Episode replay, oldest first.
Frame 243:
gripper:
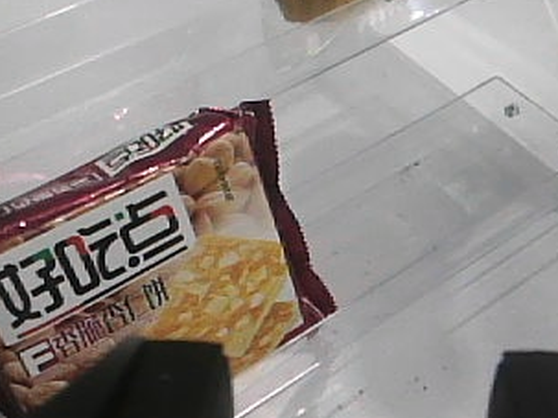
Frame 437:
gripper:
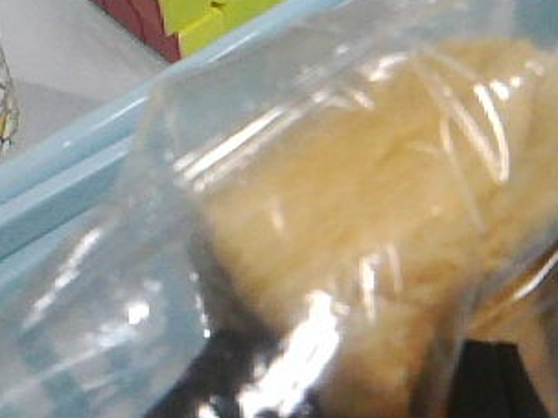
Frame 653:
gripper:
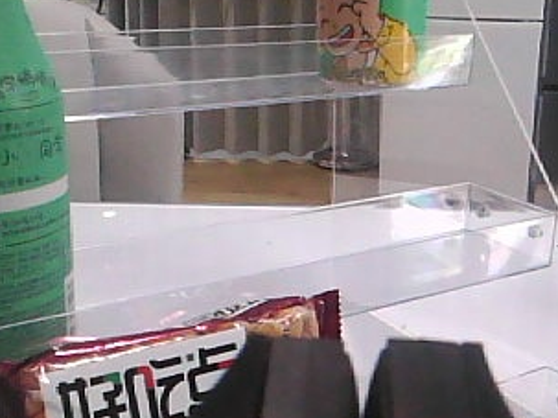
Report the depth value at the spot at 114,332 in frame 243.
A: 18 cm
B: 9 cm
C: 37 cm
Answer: C
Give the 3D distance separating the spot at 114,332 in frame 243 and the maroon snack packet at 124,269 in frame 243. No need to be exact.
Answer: 3 cm
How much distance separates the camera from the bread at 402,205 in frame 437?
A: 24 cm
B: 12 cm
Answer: B
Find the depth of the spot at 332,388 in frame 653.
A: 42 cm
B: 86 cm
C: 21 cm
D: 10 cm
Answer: D
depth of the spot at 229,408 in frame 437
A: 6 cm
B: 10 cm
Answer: B
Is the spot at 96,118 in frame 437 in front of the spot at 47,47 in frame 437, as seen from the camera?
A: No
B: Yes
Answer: B
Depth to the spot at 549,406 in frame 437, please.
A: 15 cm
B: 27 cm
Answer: A
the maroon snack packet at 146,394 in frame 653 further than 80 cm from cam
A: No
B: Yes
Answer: A
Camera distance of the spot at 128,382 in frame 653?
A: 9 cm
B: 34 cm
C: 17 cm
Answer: B
